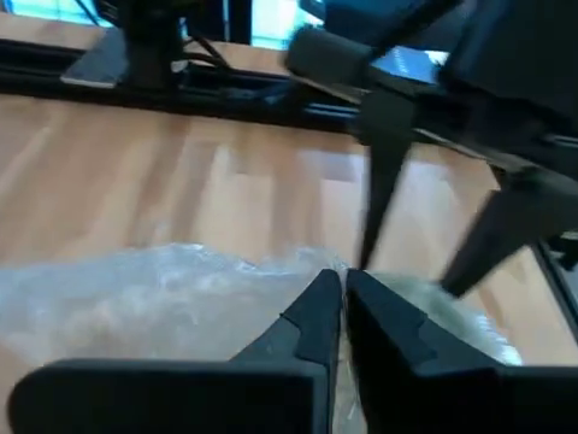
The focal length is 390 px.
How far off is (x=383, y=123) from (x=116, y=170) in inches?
10.38

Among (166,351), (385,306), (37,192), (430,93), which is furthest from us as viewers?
(37,192)

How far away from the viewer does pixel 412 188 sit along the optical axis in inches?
14.89

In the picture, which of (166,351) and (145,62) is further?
(145,62)

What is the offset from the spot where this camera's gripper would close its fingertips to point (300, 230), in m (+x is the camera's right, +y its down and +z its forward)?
(-0.005, -0.008, 0.214)

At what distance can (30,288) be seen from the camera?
26.0cm

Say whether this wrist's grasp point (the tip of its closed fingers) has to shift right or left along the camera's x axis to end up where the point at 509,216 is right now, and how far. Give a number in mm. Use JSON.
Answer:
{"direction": "right", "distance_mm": 81}

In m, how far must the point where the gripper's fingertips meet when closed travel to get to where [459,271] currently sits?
0.093

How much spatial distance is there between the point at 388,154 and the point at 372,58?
0.048m

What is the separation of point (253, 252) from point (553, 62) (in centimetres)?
22.9

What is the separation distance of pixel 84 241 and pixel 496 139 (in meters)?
0.276

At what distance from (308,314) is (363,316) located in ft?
0.039

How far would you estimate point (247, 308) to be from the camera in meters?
0.264

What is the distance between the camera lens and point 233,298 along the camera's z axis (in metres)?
0.269

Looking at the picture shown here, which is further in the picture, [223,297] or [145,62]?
[145,62]

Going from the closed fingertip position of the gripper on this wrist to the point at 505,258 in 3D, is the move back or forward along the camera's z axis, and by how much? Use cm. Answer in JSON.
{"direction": "forward", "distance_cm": 6.1}

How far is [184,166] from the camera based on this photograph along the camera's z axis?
362 mm

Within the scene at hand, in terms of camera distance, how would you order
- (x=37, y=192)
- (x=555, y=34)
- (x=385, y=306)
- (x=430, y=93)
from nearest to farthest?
(x=385, y=306), (x=555, y=34), (x=430, y=93), (x=37, y=192)

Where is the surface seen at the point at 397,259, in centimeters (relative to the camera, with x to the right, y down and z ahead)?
(8.9, 3.5, 31.2)

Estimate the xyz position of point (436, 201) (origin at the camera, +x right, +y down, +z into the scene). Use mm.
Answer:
(143, -14, 370)

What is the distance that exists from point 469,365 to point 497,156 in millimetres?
138

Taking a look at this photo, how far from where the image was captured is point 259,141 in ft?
1.324

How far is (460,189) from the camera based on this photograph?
0.386 meters

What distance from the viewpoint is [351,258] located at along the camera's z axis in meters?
0.308

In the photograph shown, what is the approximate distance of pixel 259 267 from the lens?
291 mm

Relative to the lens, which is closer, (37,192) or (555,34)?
(555,34)

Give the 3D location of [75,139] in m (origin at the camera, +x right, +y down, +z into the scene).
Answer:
(-0.199, -0.072, 0.372)
